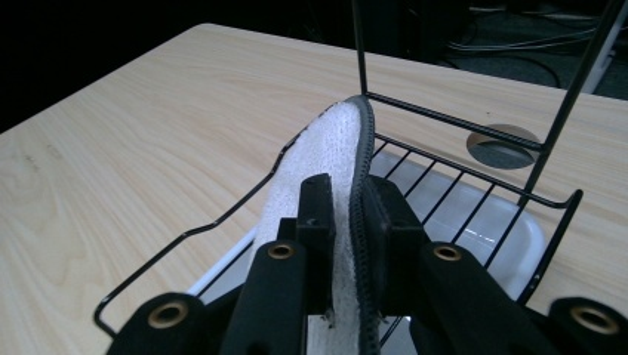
Point to the white tray. -> x=510, y=256
What distance is the spot at pixel x=605, y=243 from the camera at? -> around 17.2 cm
Using depth, how far is the spot at pixel x=233, y=166 from the spot at pixel x=27, y=139? -> around 32.4 cm
